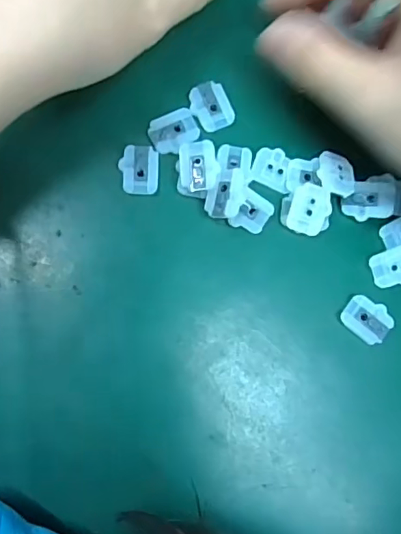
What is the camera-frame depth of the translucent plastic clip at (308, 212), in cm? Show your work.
Opposite edges: (308, 182), (308, 236)
True size parallel to the image plane ≈ 2.4 cm
Size in pixels = 236 − 182 = 54 px
Focal length ≈ 510 px
Depth = focal length × true size / size in pixels = 510 × 2.4 / 54 = 22.7 cm
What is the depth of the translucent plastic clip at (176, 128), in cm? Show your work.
Opposite edges: (152, 143), (196, 122)
True size parallel to the image plane ≈ 2.2 cm
Size in pixels = √((196 − 152)² + (143 − 122)²) = 49 px
Depth = focal length × true size / size in pixels = 510 × 2.2 / 49 = 22.9 cm
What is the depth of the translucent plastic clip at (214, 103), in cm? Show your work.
Opposite edges: (200, 84), (221, 129)
True size parallel to the image plane ≈ 2.3 cm
Size in pixels = √((221 − 200)² + (129 − 84)²) = 50 px
Depth = focal length × true size / size in pixels = 510 × 2.3 / 50 = 23.5 cm
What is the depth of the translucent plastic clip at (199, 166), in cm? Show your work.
Opposite edges: (198, 141), (198, 191)
True size parallel to the image plane ≈ 2.2 cm
Size in pixels = 191 − 141 = 50 px
Depth = focal length × true size / size in pixels = 510 × 2.2 / 50 = 22.4 cm
